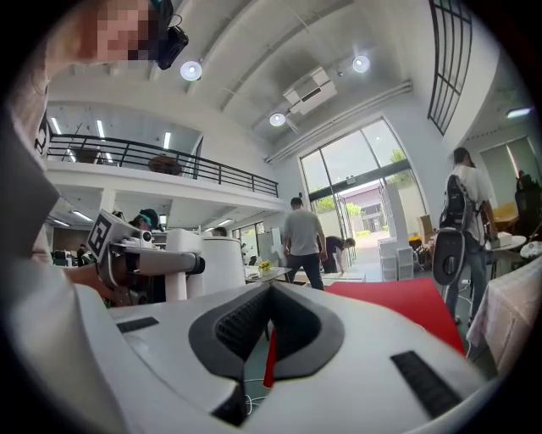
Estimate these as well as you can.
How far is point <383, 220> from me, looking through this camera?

Close to 274.4 centimeters.

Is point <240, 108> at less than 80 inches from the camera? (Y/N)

N

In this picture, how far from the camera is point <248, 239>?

It's about 537.5 centimeters away.

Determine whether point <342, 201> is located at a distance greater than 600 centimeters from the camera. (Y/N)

N

